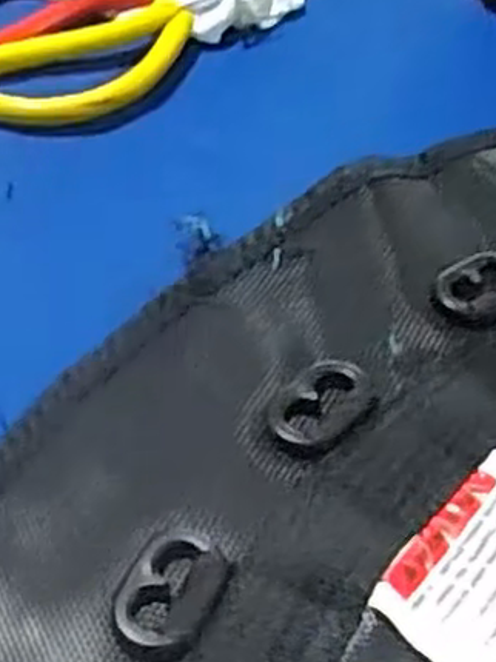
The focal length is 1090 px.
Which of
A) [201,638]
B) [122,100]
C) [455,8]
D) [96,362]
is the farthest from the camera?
[455,8]

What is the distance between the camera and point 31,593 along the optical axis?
1.009 ft

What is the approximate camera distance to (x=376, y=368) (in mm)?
369

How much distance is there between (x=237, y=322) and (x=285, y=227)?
0.167 feet

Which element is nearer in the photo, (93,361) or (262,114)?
(93,361)

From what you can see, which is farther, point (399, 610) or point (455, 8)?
point (455, 8)

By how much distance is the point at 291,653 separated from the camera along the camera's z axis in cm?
29.8

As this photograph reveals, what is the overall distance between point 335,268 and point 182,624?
15.3 cm

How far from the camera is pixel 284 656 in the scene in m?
0.30

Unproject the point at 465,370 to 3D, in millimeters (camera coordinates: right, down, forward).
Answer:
(74, 14, 375)

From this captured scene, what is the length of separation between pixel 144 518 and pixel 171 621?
3.6 cm

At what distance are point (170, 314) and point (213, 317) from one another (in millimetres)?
15

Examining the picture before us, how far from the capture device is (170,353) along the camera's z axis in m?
0.37

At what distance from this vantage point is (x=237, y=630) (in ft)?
0.99

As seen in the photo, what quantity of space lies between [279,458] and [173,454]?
34mm

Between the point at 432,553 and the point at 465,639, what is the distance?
0.03 metres

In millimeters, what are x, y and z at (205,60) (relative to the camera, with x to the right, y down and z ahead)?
(-19, -121, 498)

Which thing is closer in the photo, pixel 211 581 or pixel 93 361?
pixel 211 581

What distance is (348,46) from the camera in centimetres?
53.1

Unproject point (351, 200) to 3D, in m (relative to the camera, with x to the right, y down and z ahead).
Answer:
(0.039, -0.049, 0.422)

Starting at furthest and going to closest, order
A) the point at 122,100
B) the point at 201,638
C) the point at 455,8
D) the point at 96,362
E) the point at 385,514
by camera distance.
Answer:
1. the point at 455,8
2. the point at 122,100
3. the point at 96,362
4. the point at 385,514
5. the point at 201,638

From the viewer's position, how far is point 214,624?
30.1cm

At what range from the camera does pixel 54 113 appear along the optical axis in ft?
1.48
